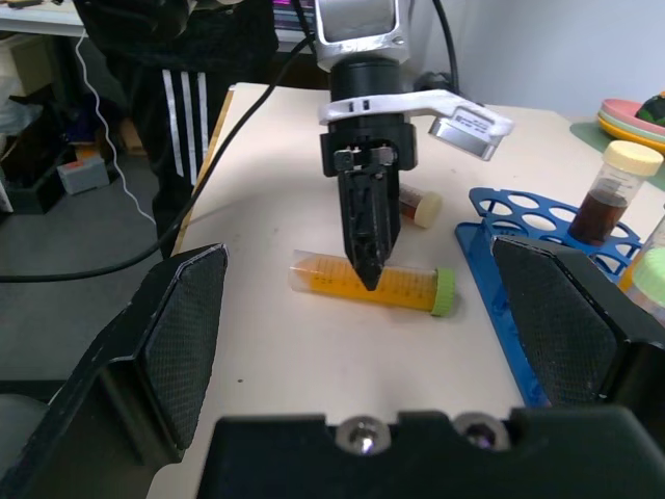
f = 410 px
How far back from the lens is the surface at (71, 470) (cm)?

5.3 cm

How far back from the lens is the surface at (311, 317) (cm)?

28.0 cm

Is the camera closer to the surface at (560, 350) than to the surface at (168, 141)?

Yes

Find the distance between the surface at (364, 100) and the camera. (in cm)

23.2 cm

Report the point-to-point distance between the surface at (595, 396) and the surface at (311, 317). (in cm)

22.3 cm

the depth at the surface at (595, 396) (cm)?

6.5 cm

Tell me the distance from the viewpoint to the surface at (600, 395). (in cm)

6.5 cm

